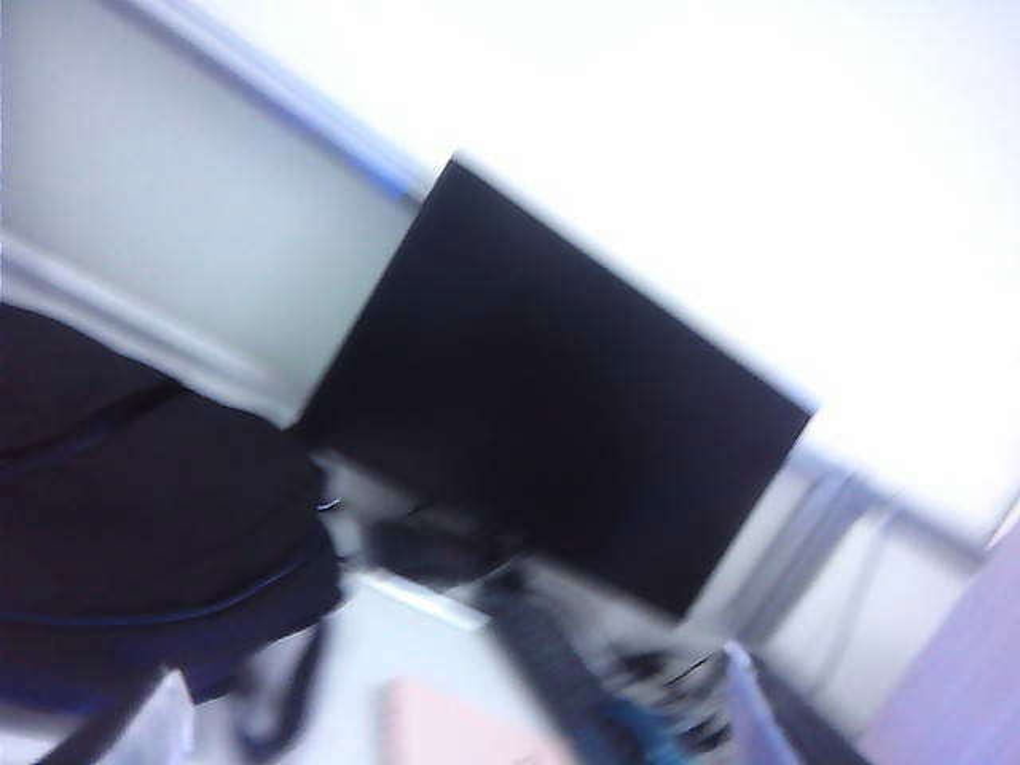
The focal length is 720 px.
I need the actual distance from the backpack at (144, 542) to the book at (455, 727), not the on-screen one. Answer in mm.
~258 mm

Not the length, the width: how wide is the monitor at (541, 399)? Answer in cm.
~30.8 cm

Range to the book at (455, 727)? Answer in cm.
~53.1 cm

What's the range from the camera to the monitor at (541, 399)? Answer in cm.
~77.4 cm

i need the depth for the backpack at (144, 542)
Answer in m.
~0.419 m

